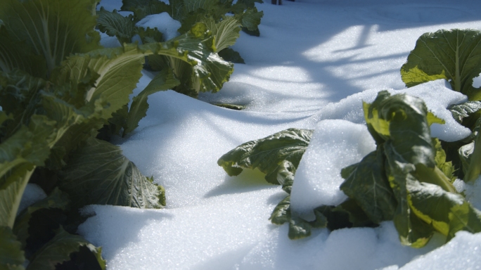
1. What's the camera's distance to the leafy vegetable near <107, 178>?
1.38 m
